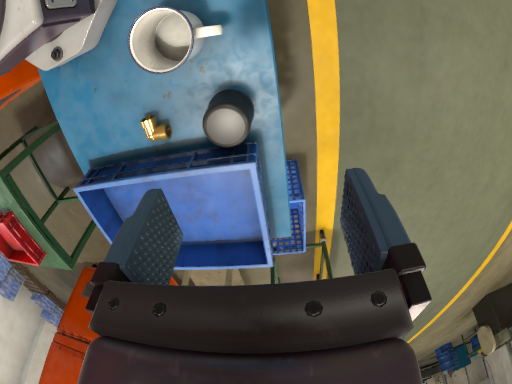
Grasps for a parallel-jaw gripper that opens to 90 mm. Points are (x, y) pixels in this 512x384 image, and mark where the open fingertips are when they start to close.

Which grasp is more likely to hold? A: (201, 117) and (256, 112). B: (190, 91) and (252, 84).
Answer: A

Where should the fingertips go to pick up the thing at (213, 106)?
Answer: [[200, 108], [257, 126]]

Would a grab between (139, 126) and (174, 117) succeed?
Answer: Yes

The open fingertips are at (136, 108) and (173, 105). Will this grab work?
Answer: No

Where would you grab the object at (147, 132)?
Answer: [[136, 128], [182, 125]]

